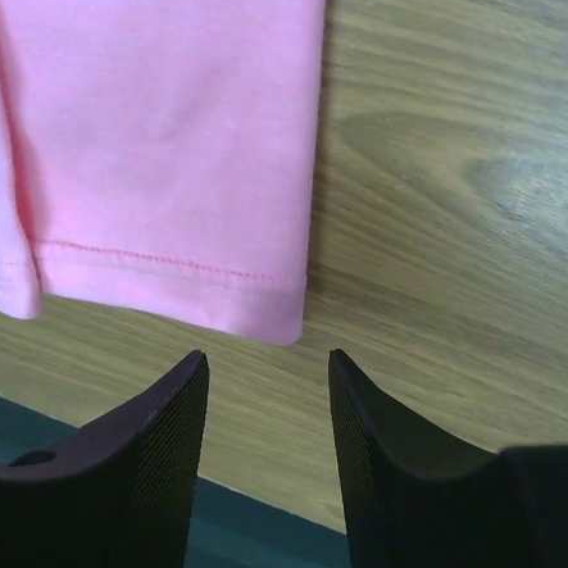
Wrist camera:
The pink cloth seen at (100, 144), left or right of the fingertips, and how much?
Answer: left: 2.0 inches
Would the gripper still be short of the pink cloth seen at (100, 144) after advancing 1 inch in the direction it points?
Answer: yes
